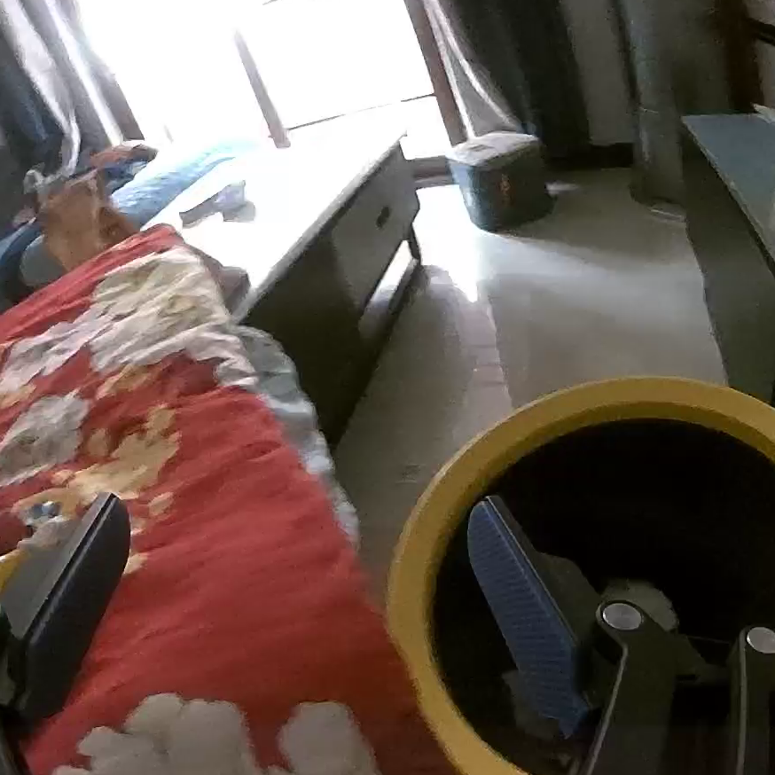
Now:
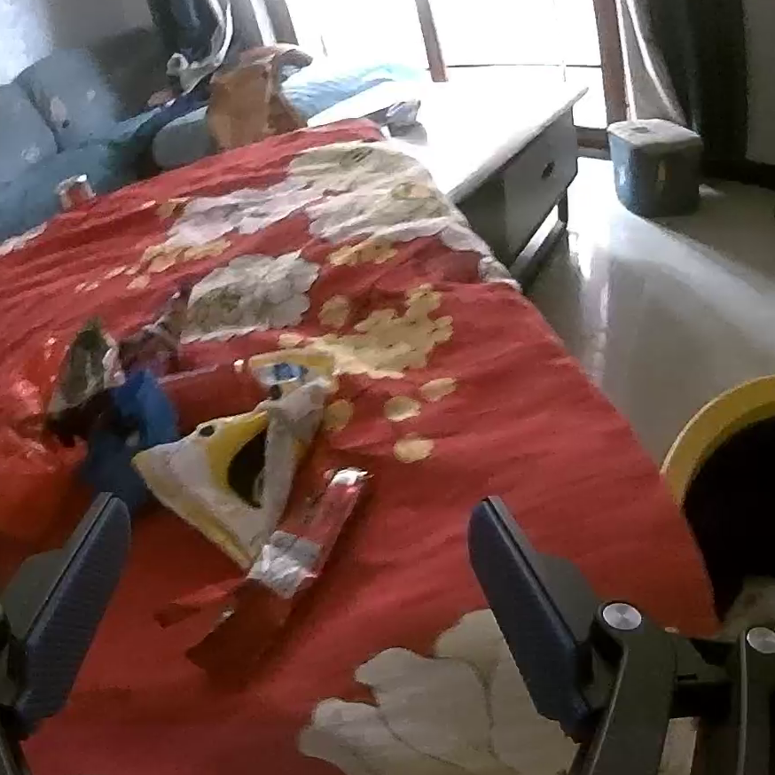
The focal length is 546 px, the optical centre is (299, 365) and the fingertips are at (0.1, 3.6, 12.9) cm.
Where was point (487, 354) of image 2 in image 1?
[202, 463]
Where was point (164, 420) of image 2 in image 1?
out of view
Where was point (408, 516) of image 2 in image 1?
[124, 620]
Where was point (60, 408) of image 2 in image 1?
out of view
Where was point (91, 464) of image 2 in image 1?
out of view
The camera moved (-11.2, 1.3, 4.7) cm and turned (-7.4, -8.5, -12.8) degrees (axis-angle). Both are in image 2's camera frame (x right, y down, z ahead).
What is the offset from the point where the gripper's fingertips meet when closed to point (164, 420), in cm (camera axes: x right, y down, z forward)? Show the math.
Same point in image 1: out of view, so can't triangulate
Depth ≈ 24.9 cm
Right of the camera ≈ -6.3 cm
Down from the camera ≈ 2.6 cm
From the fingertips = (right, down, depth) - fingertips = (-6.3, 2.6, 24.9) - (0.1, 3.6, 12.9) = (-6.4, -1.0, 12.0) cm
Is that point where the fingertips would close? no
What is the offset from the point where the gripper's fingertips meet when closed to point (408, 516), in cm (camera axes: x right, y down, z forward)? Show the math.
Same point in image 1: (124, 620)
Lens distortion: too large to triangulate
Depth ≈ 20.6 cm
Right of the camera ≈ 4.3 cm
Down from the camera ≈ 6.0 cm
From the fingertips = (right, down, depth) - fingertips = (4.3, 6.0, 20.6) - (0.1, 3.6, 12.9) = (4.2, 2.4, 7.7) cm
Is that point where the fingertips would close? no
